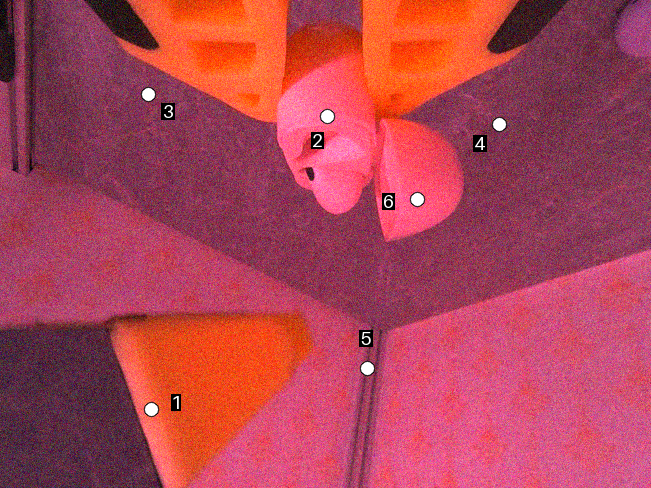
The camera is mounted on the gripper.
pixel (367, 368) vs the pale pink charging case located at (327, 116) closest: pale pink charging case located at (327, 116)
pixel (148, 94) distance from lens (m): 0.447
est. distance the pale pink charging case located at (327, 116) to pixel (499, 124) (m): 0.374
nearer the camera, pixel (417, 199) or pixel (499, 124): pixel (417, 199)
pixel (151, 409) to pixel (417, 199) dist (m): 0.063
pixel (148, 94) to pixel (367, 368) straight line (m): 0.660
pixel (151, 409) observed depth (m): 0.075
